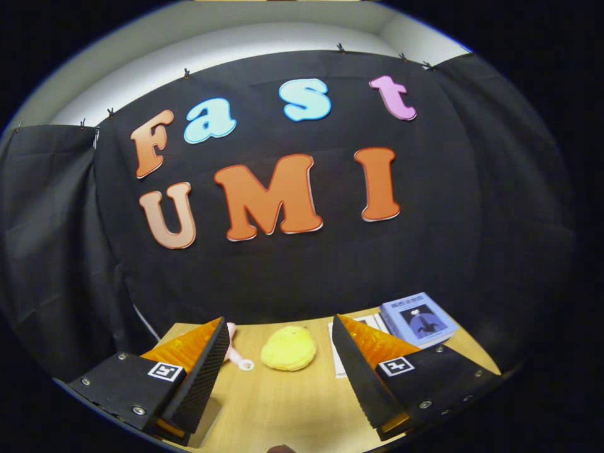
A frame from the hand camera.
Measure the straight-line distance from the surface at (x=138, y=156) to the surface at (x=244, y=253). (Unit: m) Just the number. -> 0.831
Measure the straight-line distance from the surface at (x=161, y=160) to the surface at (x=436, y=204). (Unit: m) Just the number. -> 1.269
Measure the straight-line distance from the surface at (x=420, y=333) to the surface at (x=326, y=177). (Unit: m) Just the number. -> 0.678
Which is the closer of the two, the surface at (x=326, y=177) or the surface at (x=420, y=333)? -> surface at (x=420, y=333)
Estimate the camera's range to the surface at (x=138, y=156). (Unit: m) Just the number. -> 0.778
